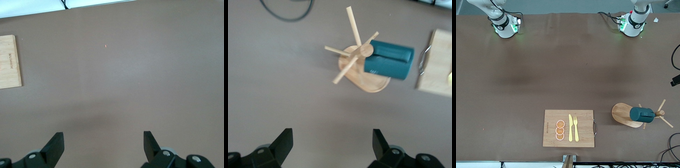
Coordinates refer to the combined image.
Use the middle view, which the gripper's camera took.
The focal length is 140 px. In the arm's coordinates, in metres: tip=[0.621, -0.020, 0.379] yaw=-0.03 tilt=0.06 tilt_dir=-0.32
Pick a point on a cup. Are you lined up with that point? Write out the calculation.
Cup: at (387, 60)
Spot straight below the gripper: (332, 91)
Error right in the picture ≈ 0.116 m
Error up in the picture ≈ 0.099 m
Picture right, in the arm's axes = (cos(yaw), sin(yaw)) = (cos(-0.03), sin(-0.03)) = (1.000, -0.030)
Picture up, in the arm's axes = (-sin(yaw), cos(yaw)) = (0.030, 1.000)
Move = error right · picture right + error up · picture up = 0.116 · (1.000, -0.030) + 0.099 · (0.030, 1.000) = (0.119, 0.096) m
Target = tip + move = (0.621, -0.020) + (0.119, 0.096) = (0.740, 0.076) m
Length of the move = √(0.119² + 0.096²) = 0.153 m
Lined up (within 0.02 m)? 0.153 ≥ 0.02, so no
